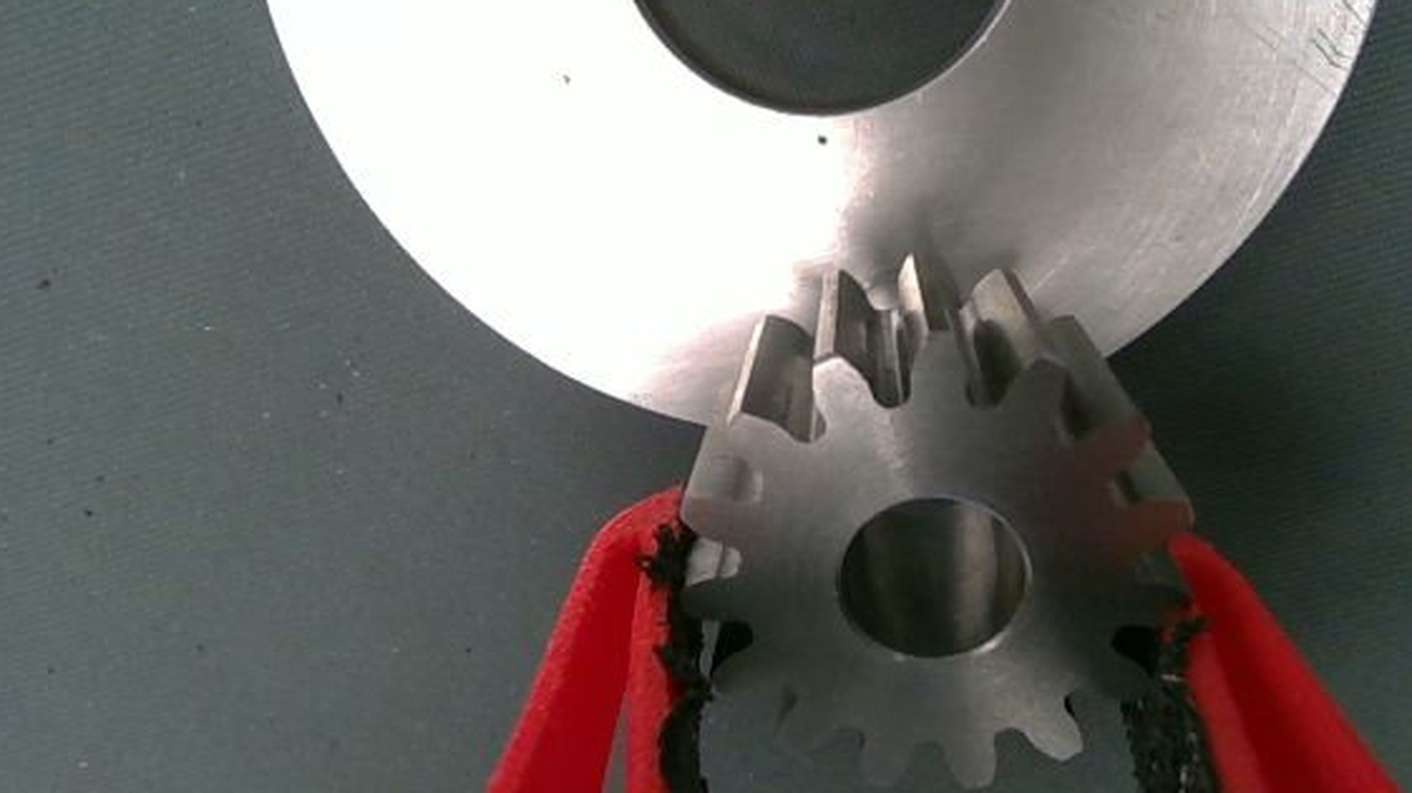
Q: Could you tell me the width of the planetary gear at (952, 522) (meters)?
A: 0.039
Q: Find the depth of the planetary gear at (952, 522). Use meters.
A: 0.085
